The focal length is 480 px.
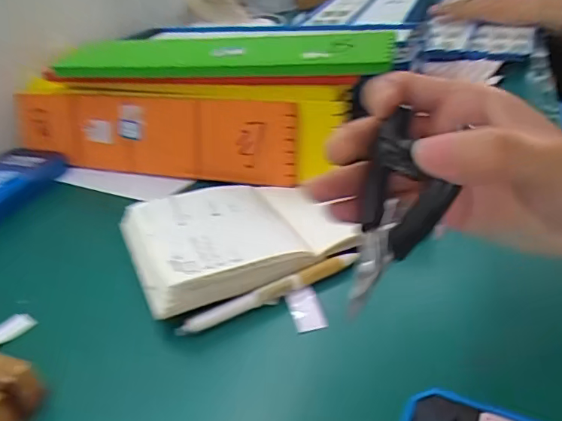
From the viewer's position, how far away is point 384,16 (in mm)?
961

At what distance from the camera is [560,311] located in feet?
1.046

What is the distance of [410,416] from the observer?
262 millimetres

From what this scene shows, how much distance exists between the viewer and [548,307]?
32.1 cm

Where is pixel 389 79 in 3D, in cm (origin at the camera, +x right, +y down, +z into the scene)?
(5.0, -6.1, 22.5)

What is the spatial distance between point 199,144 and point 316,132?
0.414ft

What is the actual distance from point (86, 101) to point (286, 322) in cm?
36.2

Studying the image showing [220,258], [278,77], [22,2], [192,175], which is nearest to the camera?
[220,258]

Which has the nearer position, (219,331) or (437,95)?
(437,95)

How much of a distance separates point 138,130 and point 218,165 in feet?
0.344

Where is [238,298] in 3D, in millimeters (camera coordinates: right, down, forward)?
(-31, 63, 346)

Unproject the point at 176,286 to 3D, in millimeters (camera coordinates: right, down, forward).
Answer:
(-70, 51, 325)

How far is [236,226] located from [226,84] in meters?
0.170

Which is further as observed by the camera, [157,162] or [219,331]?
[157,162]

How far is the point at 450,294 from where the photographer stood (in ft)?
1.098

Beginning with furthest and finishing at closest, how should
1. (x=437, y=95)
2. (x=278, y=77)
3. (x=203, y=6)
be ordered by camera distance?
(x=203, y=6) → (x=278, y=77) → (x=437, y=95)

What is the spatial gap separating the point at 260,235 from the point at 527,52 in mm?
534

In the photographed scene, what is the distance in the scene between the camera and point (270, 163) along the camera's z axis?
0.478 m

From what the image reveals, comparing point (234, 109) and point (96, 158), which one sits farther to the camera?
point (96, 158)

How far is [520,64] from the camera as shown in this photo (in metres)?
0.659

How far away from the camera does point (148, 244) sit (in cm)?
37.2

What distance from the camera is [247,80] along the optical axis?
18.53 inches

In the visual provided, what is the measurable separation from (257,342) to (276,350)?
0.049 ft
